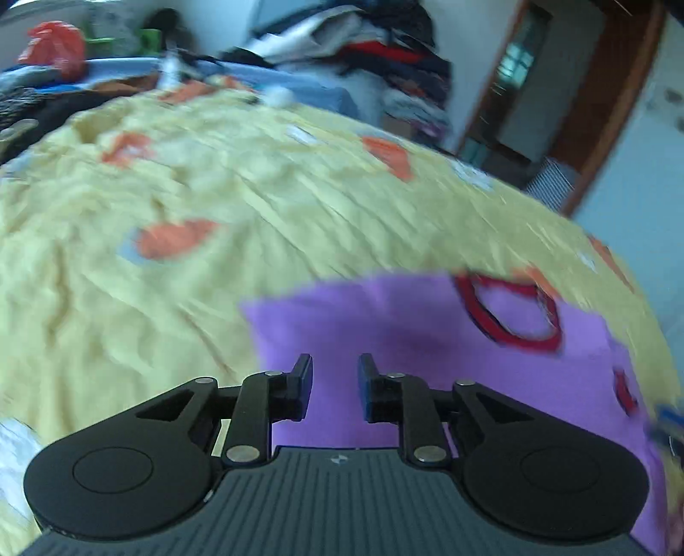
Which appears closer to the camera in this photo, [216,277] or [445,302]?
[216,277]

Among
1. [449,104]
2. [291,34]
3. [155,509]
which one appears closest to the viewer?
[155,509]

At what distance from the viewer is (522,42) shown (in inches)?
95.28

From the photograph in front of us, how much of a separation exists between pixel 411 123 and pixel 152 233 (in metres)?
1.909

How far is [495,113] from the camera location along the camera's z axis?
3222 mm

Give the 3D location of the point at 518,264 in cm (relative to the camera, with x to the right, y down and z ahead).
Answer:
(25.0, -3.1, 39.0)

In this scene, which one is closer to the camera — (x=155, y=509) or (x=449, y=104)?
(x=155, y=509)

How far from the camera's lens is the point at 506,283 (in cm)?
34.0

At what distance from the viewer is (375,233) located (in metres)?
0.337

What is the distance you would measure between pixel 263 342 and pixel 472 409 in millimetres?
160

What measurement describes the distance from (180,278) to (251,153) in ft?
0.750

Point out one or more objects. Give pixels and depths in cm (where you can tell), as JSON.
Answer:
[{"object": "sweater", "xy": [406, 334], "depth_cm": 24.3}, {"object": "white cloth", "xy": [13, 445]}]

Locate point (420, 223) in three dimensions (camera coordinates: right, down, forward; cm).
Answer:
(10.4, -8.0, 38.6)

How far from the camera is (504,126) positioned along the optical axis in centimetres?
318.2

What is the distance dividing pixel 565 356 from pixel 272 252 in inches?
13.16

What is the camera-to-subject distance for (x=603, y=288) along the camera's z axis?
440 mm

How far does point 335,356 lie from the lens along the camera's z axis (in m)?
0.217

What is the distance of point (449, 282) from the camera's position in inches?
11.97
